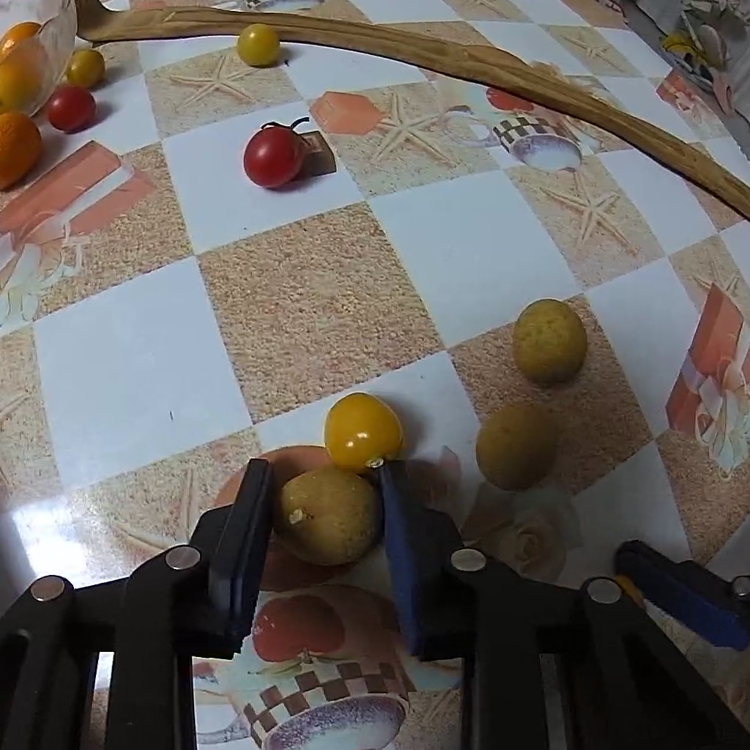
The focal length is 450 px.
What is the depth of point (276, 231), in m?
0.16
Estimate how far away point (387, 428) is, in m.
0.12
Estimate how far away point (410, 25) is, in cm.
21.2
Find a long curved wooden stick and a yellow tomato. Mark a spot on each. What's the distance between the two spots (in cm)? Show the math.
Long curved wooden stick: at (474, 64), depth ≈ 18.8 cm
Yellow tomato: at (365, 433), depth ≈ 11.9 cm
Offset in the image plane ≈ 18.4 cm
Depth offset = 18.8 - 11.9 = 6.9 cm
Distance = √(offset in the image plane² + depth offset²) = √(18.4² + 6.9²) = 19.7 cm
